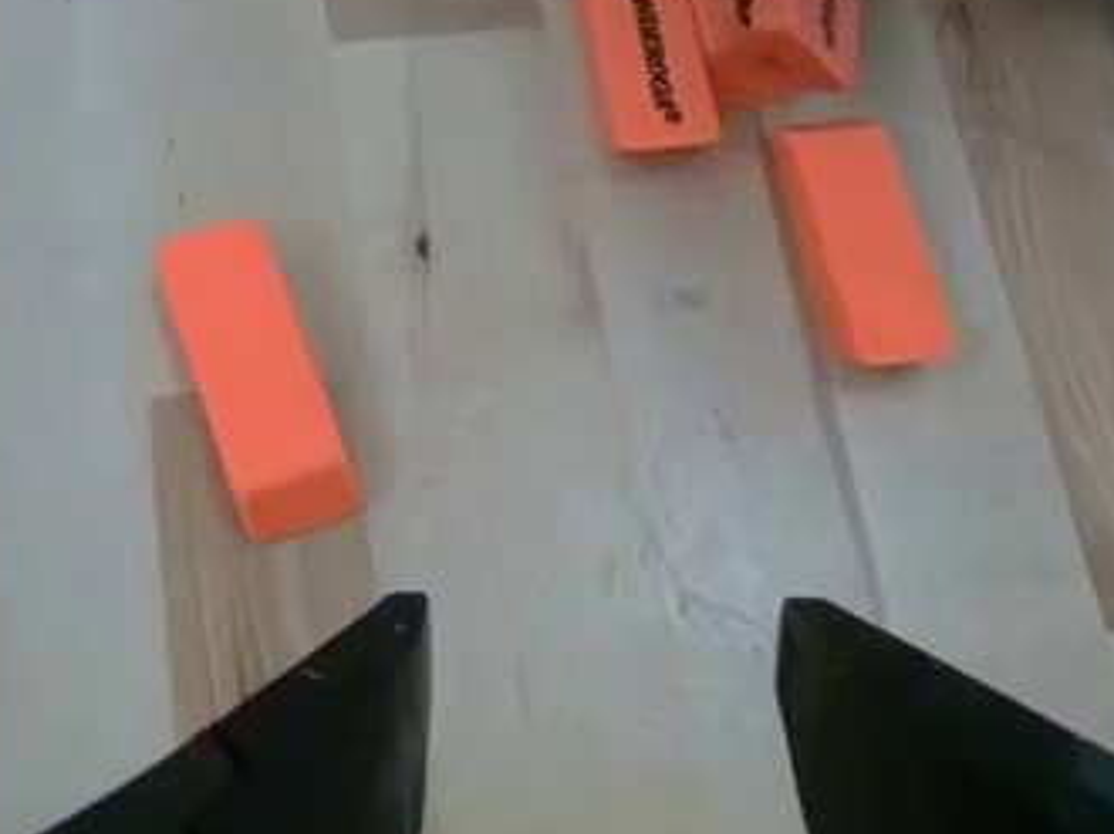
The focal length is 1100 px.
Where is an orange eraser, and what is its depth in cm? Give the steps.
Location: (227, 298)
Endpoints: (207, 226), (309, 531)
Span in pixels = sqrt((309 - 207)^2 + (531 - 226)^2) = 322 px
True span: about 6.0 cm
Depth = focal length * true span / span in pixels = 1100 * 6.0 / 322 = 20.5 cm
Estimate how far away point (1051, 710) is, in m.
0.207
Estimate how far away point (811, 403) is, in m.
0.219
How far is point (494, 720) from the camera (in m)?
0.197
